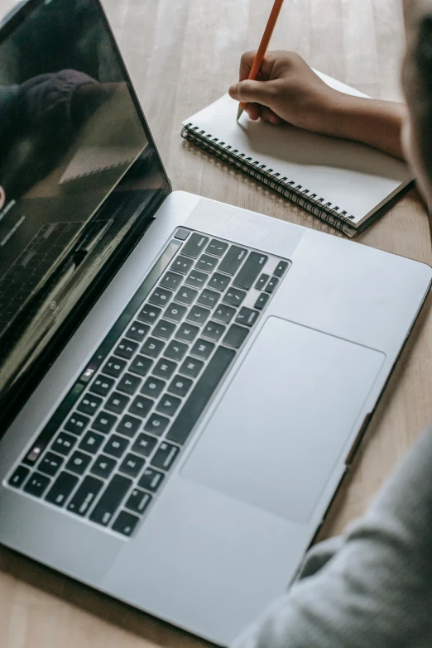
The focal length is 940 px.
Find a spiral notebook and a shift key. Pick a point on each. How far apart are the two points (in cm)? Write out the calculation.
Spiral notebook: at (304, 163), depth ≈ 83.9 cm
Shift key: at (111, 500), depth ≈ 66.4 cm
Gap across the image ≈ 30.7 cm
Depth gap = 83.9 − 66.4 = 17.5 cm
Total distance = √(gap across the image² + depth gap²) = √(30.7² + 17.5²) = 35.3 cm
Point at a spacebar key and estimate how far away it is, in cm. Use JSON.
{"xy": [200, 396], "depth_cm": 70.8}
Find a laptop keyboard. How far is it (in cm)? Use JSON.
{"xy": [149, 381], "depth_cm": 71.8}
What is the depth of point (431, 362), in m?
0.727
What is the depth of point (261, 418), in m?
0.695
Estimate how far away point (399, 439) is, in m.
0.694
